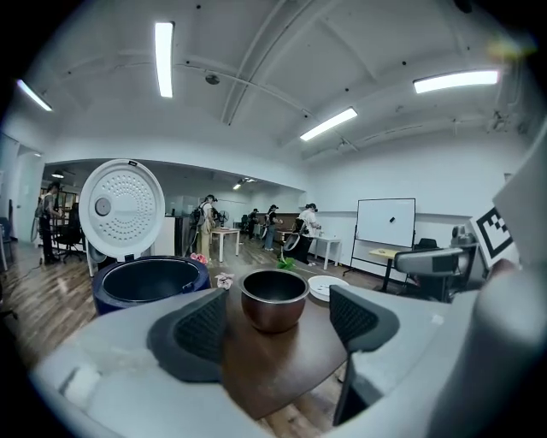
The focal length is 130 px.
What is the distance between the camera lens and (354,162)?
2.78 meters

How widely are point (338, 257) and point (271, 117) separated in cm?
380.3

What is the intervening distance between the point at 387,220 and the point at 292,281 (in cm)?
262.9

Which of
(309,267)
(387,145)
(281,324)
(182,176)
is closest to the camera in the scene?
(281,324)

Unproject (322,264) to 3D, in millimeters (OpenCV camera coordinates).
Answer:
(1161, 1059, 3200)

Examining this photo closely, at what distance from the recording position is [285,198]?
5.25 metres

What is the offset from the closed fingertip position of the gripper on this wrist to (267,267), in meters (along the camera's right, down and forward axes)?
(-0.081, 0.254, 0.782)

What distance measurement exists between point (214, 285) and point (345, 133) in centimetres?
347.5

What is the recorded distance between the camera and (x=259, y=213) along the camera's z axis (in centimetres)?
546.1

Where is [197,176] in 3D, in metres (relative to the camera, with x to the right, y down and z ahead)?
(-3.442, -2.025, 4.762)

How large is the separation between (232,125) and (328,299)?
3763 millimetres

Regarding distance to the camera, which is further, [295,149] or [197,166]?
[295,149]

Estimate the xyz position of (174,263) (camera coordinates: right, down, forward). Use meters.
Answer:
(-0.300, 0.115, 0.307)

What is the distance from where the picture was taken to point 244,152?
2889 millimetres

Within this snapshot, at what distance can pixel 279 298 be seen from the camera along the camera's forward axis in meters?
0.48

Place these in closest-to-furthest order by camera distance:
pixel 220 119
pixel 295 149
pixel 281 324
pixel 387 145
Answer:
pixel 281 324, pixel 387 145, pixel 220 119, pixel 295 149

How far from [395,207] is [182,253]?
14.628 feet

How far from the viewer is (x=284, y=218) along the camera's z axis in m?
5.19

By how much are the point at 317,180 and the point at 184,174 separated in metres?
5.27

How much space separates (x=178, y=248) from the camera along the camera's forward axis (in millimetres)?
2338

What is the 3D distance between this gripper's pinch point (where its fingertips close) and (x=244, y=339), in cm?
34.5

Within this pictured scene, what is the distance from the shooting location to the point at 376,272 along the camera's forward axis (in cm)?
233.9

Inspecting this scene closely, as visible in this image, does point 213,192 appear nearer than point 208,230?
No

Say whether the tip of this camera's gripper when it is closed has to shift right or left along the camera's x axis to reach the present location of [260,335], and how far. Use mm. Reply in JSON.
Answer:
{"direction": "left", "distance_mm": 61}

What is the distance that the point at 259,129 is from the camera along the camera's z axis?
2.89m

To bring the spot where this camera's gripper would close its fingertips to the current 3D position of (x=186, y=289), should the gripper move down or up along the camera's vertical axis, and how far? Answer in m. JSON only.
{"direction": "down", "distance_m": 0.061}

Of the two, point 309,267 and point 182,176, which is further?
point 182,176
